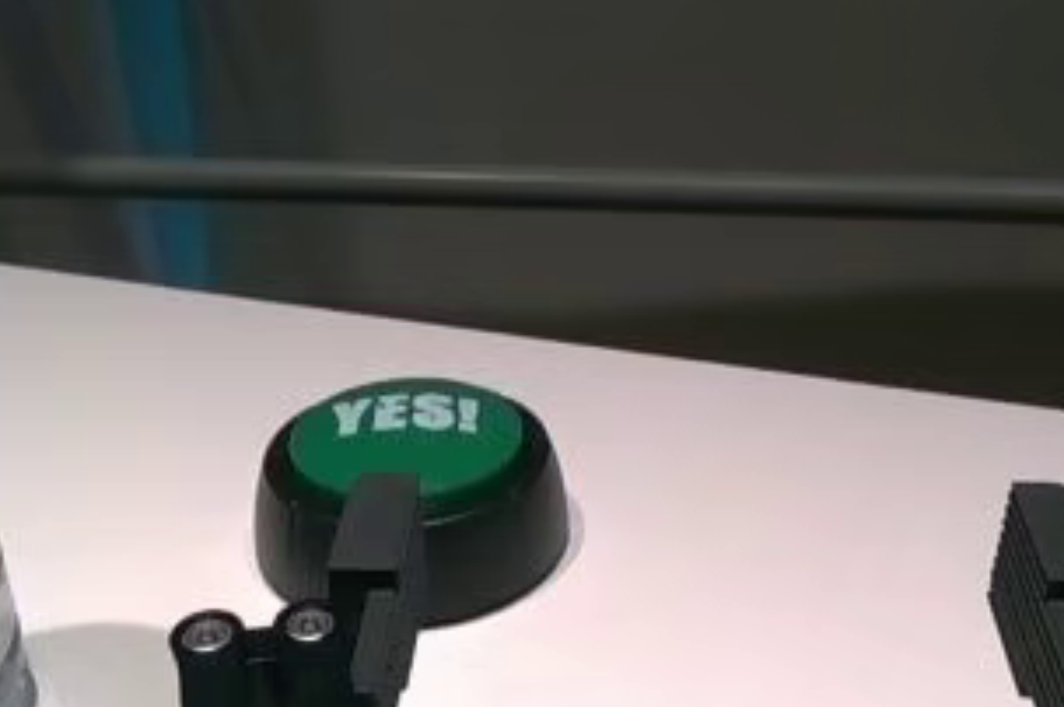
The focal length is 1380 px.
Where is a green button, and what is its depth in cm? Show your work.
Pixel: (453, 435)
Edge pixels: (292, 441), (519, 441)
Size in the image = 519 - 292 = 227 px
True size ≈ 6.2 cm
Depth = focal length × true size / size in the image = 1380 × 6.2 / 227 = 37.7 cm
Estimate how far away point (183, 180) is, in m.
0.781
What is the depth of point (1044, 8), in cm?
75.6
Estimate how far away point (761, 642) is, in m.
0.368
